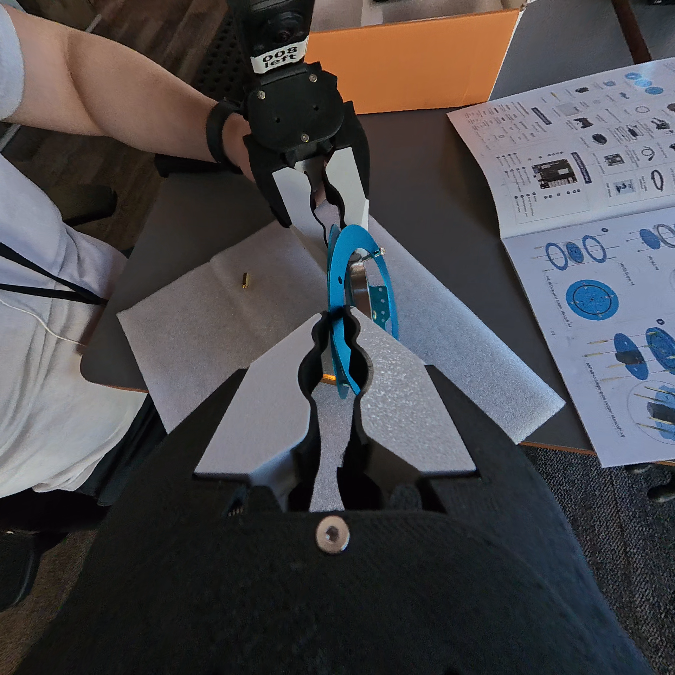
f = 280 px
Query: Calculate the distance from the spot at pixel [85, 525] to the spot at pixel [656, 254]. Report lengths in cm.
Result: about 80.7 centimeters
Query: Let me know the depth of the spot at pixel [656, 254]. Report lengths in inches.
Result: about 10.0 inches
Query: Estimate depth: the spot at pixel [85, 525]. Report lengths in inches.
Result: about 17.8 inches
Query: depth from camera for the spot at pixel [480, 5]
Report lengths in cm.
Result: about 31.0 centimeters
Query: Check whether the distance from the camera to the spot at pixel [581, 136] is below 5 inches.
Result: no
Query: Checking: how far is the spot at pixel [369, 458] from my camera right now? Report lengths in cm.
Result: about 7.0 centimeters
